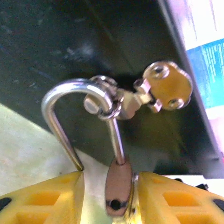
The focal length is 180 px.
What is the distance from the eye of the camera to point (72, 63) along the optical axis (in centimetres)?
6.3

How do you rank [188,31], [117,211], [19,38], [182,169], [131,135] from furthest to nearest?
[188,31], [182,169], [131,135], [117,211], [19,38]

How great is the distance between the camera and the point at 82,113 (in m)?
0.087

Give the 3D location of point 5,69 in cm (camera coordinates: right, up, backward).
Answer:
(-4.1, 1.7, -7.0)

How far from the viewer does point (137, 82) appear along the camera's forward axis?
0.066 metres

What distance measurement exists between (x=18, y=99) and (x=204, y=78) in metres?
0.358

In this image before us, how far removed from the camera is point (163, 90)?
6.8cm

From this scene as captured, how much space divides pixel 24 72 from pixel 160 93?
5.3 cm

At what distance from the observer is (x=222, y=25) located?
26.7 cm

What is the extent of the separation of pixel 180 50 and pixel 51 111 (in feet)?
0.161

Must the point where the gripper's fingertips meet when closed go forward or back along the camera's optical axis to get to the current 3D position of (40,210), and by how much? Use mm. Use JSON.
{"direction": "back", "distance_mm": 38}

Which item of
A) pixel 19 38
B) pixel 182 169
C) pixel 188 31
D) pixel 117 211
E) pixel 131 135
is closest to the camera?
pixel 19 38

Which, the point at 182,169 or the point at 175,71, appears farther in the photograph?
the point at 182,169

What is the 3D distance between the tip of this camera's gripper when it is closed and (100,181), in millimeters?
56

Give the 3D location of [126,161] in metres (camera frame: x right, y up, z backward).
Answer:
(0.007, -0.024, -0.089)

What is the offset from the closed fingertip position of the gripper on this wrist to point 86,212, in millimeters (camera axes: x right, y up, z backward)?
(-17, -40, -31)

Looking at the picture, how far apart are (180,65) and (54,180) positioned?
6.8 centimetres

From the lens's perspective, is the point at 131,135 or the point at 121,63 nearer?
the point at 121,63

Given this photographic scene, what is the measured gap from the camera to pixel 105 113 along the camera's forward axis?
0.067 metres

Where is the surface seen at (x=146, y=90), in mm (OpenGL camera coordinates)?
(12, 8, -65)

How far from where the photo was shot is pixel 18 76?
73 millimetres

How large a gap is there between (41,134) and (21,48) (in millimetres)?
58

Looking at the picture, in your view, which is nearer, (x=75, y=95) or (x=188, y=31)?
(x=75, y=95)

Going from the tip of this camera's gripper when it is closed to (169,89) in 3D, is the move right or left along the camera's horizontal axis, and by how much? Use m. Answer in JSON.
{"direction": "right", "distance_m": 0.022}

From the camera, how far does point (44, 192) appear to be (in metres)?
0.070

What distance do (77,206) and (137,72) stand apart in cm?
6.4

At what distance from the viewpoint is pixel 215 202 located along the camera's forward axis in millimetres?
62
